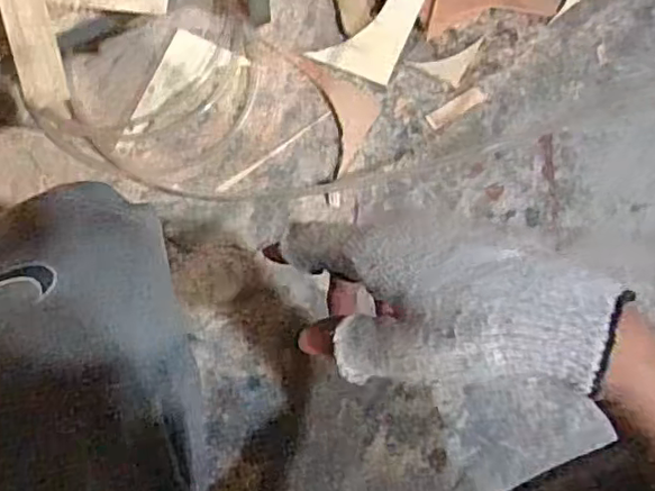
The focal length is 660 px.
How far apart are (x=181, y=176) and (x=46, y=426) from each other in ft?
1.310

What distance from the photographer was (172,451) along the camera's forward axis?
0.358 meters

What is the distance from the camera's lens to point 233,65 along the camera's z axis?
68.4 centimetres

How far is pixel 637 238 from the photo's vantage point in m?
0.712

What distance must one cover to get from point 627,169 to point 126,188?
1.727 feet

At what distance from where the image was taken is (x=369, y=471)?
0.668 m

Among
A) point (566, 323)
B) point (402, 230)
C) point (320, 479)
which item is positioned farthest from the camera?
point (320, 479)

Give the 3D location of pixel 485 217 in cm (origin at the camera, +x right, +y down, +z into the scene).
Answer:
(16.1, -3.4, 69.8)

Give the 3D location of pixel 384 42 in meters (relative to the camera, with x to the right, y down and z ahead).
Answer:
(0.061, -0.223, 0.695)

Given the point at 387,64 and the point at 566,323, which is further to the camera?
the point at 387,64

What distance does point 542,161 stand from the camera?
0.704m

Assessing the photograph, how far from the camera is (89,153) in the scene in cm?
66.9

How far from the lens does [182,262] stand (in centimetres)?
67.2

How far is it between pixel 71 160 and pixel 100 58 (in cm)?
11.7

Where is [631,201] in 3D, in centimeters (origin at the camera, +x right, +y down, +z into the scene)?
(31.3, -5.1, 71.3)

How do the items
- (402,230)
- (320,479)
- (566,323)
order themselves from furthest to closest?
(320,479)
(402,230)
(566,323)

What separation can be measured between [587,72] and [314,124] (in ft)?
1.004

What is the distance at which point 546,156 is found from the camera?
0.705 m

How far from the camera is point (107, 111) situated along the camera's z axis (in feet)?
2.190

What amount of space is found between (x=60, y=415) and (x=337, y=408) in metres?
0.384

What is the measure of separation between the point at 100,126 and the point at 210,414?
31.0cm

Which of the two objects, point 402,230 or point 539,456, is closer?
point 402,230
